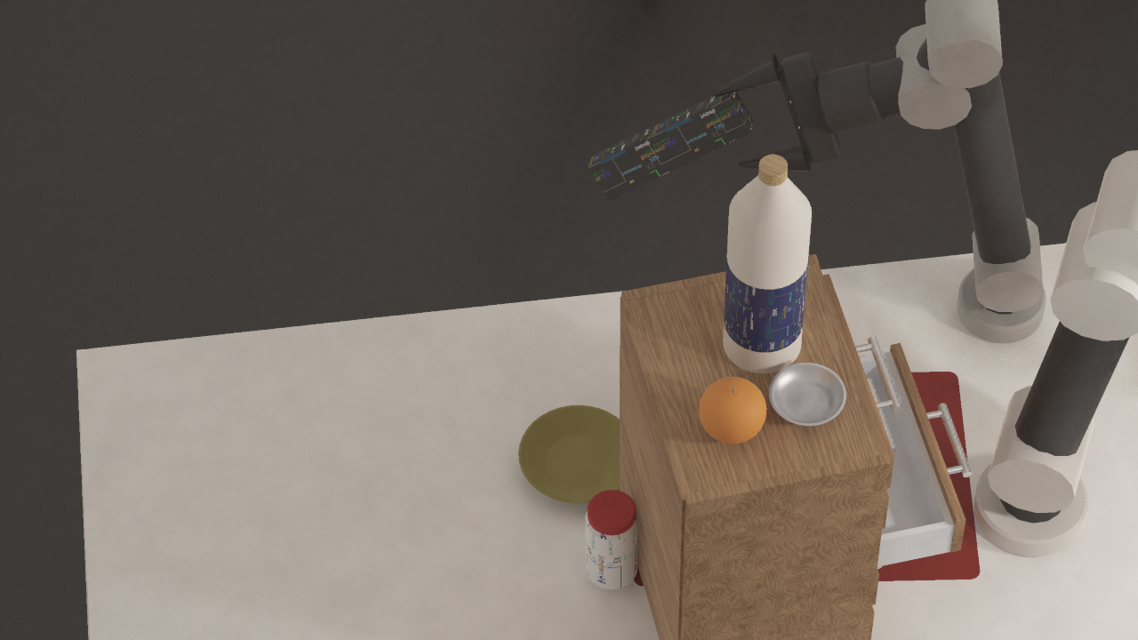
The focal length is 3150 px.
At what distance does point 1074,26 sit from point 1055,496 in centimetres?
182.2

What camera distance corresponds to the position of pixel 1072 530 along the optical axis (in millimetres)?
3850

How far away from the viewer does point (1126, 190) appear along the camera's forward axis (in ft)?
11.093

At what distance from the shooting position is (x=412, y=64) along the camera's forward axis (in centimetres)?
538.1

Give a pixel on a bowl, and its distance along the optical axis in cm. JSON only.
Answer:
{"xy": [807, 394], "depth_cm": 349.1}

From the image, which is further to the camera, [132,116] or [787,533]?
[132,116]

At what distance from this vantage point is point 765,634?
12.044 feet

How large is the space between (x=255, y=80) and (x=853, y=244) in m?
1.060

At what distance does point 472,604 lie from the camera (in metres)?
3.835

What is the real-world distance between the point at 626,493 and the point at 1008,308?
1.857 ft

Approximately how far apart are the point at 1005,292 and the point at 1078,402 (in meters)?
0.373

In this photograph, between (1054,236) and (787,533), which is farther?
(1054,236)

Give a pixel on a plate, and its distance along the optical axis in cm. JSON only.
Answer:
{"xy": [572, 453], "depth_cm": 396.1}

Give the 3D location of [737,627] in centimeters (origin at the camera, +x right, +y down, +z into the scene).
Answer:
(19.5, 35.5, 364.3)

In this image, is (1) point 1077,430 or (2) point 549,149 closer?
(1) point 1077,430

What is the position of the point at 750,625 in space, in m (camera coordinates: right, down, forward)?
(0.210, 0.353, 3.647)

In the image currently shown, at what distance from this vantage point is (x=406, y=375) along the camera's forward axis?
4.041 metres

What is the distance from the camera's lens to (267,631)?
381.5cm

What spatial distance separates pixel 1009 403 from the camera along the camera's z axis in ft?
12.570
